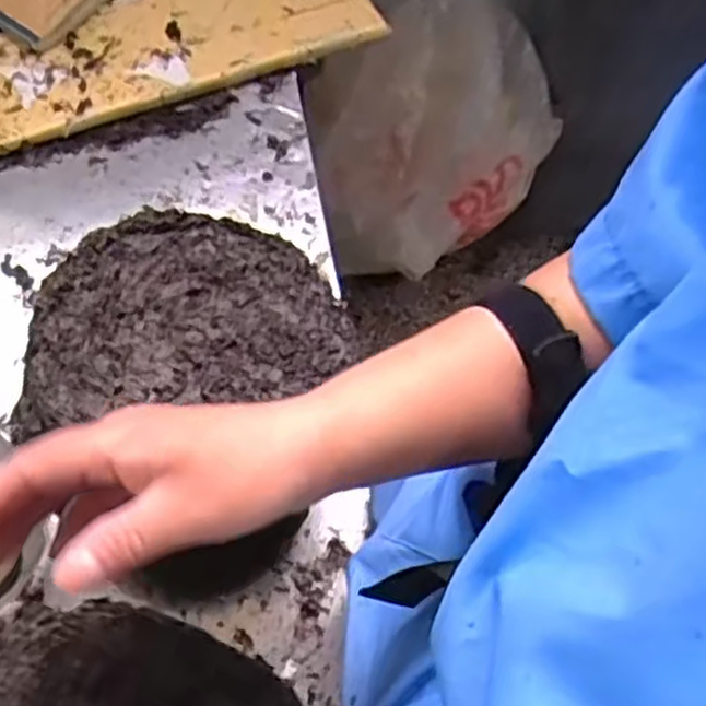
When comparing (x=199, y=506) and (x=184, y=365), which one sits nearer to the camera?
(x=199, y=506)

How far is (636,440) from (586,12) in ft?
3.748

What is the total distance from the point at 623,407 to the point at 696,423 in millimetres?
23

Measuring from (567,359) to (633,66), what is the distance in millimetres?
1109

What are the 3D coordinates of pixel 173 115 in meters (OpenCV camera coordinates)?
(-0.180, -0.233, 0.817)

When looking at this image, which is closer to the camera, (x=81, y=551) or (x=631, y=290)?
(x=81, y=551)

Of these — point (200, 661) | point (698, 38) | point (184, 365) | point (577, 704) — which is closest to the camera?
point (577, 704)

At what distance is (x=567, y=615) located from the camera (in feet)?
0.790

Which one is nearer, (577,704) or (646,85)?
(577,704)

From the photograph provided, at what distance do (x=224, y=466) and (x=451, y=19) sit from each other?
103.5cm

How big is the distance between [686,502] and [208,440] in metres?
0.158

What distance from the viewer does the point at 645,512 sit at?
0.254 m

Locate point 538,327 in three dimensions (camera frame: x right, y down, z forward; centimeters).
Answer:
(7.1, -0.9, 34.6)

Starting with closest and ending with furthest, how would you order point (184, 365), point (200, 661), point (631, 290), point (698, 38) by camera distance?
point (631, 290) → point (200, 661) → point (184, 365) → point (698, 38)

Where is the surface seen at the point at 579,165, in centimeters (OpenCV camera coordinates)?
(34.9, -29.4, 142.2)

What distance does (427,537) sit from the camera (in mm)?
463

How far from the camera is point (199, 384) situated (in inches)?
19.72

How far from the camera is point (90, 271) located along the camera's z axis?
528 millimetres

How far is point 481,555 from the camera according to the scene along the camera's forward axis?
11.40 inches

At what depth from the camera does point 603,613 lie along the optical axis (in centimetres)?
23.3

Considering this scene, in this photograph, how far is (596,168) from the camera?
56.16 inches

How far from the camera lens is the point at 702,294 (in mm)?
270

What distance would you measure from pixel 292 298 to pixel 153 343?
0.326ft
